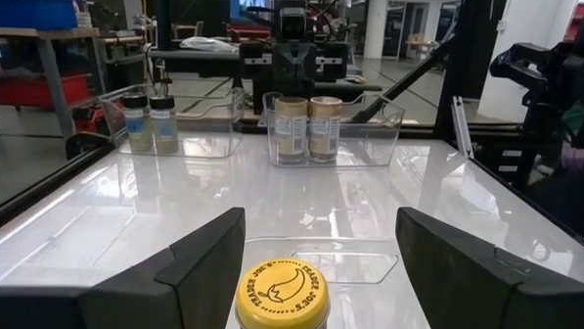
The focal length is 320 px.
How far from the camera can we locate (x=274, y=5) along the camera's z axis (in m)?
0.58

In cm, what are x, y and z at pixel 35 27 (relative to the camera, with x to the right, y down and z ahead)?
(-188.9, -100.6, 232.0)

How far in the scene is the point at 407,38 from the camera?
4.24 meters

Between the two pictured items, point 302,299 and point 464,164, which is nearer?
point 302,299

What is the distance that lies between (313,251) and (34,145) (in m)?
3.41

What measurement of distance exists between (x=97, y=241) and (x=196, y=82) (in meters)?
0.83

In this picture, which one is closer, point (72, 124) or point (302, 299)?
point (302, 299)

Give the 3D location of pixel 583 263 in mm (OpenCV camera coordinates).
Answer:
(341, 116, 365)

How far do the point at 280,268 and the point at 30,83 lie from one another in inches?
131.93

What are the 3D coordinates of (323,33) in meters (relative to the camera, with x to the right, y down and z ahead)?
(0.059, -0.244, 0.591)

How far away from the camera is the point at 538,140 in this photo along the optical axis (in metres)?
0.75

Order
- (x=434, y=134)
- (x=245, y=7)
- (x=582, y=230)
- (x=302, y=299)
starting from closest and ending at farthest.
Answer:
(x=302, y=299) → (x=582, y=230) → (x=434, y=134) → (x=245, y=7)

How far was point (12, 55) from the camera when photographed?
2700 mm

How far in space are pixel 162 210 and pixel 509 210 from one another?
1.667 ft

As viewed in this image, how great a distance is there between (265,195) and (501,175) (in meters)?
0.64

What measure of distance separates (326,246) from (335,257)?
0.02 metres

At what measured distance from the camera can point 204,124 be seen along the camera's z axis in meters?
0.76

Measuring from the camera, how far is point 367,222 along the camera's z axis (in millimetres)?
433

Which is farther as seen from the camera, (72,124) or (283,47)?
(72,124)

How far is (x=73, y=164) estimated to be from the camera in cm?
53.8

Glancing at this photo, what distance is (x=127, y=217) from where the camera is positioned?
426 millimetres

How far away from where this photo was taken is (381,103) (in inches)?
26.92

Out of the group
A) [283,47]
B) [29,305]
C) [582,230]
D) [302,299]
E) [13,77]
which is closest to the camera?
[29,305]
